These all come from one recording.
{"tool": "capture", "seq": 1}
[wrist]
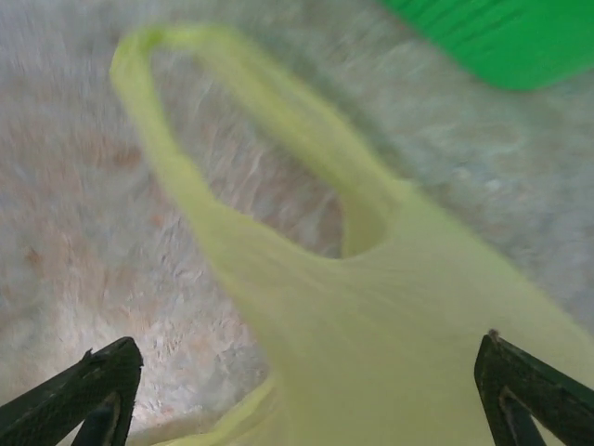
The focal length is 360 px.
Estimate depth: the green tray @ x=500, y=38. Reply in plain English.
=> From where the picture was taken, the green tray @ x=500, y=38 is about 0.145 m away.
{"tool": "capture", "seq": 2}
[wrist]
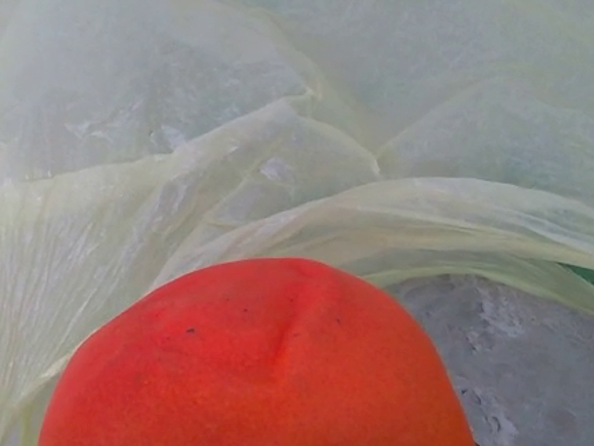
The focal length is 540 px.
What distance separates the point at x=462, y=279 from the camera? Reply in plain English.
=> The point at x=462, y=279 appears at a camera distance of 0.195 m.
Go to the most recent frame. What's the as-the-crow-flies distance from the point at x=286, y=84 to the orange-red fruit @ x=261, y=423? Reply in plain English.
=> The segment joining the point at x=286, y=84 and the orange-red fruit @ x=261, y=423 has a length of 0.188 m.
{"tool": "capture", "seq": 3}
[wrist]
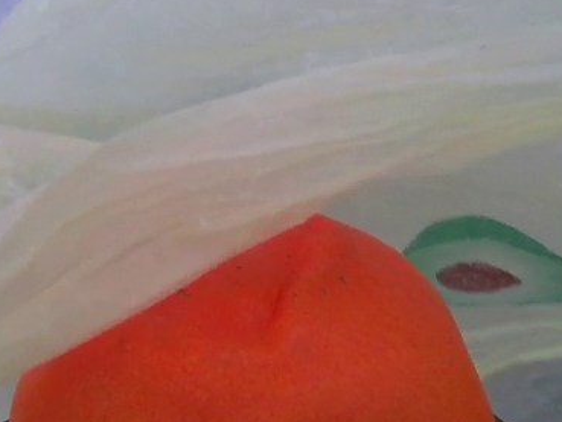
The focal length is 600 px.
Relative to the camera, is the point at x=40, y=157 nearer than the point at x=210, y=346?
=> No
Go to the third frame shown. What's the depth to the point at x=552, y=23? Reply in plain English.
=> The point at x=552, y=23 is at a depth of 0.231 m.
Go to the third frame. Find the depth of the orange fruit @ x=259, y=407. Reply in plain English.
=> Along the camera's viewing axis, the orange fruit @ x=259, y=407 is 0.069 m out.
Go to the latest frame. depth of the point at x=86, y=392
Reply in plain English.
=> The point at x=86, y=392 sits 0.072 m from the camera.
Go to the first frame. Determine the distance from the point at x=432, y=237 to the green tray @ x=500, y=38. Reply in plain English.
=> distance from the point at x=432, y=237 to the green tray @ x=500, y=38 is roughly 0.086 m
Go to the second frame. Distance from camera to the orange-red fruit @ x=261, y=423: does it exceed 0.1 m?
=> No
